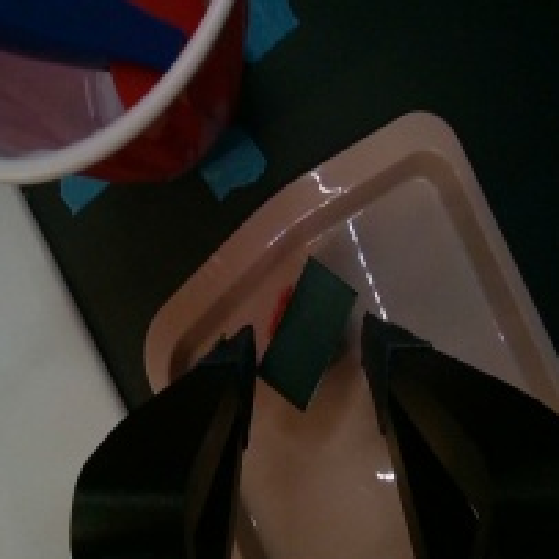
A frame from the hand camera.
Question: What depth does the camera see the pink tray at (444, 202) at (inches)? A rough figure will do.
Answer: 8 inches

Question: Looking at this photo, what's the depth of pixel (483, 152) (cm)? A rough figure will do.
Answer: 20 centimetres

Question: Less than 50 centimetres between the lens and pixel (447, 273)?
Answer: yes

